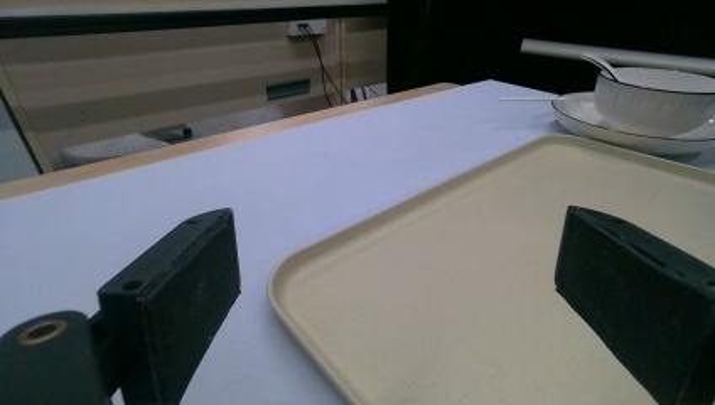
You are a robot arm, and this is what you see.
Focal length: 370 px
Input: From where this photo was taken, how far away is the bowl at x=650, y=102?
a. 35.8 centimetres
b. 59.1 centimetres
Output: a
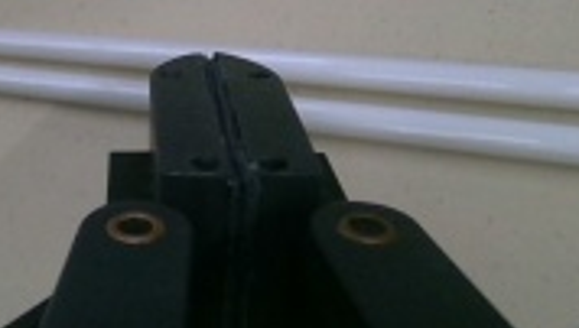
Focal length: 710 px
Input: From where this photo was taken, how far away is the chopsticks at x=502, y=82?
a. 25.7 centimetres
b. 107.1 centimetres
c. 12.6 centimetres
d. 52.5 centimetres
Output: c
